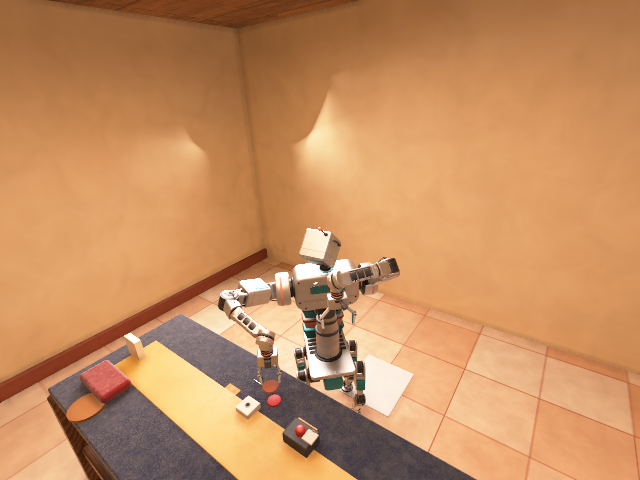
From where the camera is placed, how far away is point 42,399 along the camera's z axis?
9.196ft

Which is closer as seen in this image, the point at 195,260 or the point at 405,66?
the point at 405,66

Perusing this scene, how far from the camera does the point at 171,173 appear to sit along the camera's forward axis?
364.4 centimetres

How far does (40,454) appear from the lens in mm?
2355

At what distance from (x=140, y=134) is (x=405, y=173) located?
265.5cm

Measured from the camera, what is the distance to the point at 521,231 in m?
2.88

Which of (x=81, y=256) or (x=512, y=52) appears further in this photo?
(x=81, y=256)

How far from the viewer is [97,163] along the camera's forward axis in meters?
3.06

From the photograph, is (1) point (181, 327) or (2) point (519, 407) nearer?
(1) point (181, 327)

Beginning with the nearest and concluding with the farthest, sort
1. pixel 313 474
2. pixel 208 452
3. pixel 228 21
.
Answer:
pixel 313 474, pixel 208 452, pixel 228 21

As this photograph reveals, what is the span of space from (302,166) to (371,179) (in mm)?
948

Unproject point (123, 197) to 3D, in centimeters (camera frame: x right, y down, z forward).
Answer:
(-193.9, -41.9, 329.5)

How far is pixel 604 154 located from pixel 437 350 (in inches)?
79.52

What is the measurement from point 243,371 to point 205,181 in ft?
8.87

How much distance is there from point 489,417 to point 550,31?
9.128ft

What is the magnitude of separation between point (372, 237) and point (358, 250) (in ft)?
0.92

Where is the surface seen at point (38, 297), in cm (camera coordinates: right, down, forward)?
(-244.2, 49.9, 289.7)

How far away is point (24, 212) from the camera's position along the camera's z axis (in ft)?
8.88

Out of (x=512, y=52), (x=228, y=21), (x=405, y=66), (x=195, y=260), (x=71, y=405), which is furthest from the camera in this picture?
(x=195, y=260)

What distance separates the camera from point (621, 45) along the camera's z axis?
215.3 centimetres

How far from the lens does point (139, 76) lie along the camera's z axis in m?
3.19

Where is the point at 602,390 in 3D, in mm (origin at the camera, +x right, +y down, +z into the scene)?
(2211, 1178, 2613)

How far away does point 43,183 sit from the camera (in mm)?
2769
